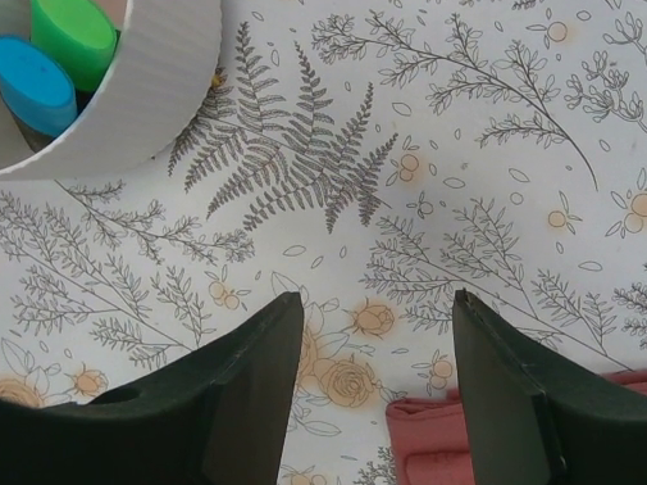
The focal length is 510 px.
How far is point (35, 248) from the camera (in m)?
0.283
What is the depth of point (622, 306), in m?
0.251
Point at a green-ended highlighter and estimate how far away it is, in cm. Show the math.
Position in the image: (74, 32)
Edges: (46, 53), (103, 12)
Size in the image = sqrt((103 - 46)^2 + (53 - 12)^2) = 70 px
Real size ≈ 2.2 cm
Distance = focal length * real size / size in the image = 510 * 2.2 / 70 = 16.0 cm
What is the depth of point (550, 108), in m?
0.243
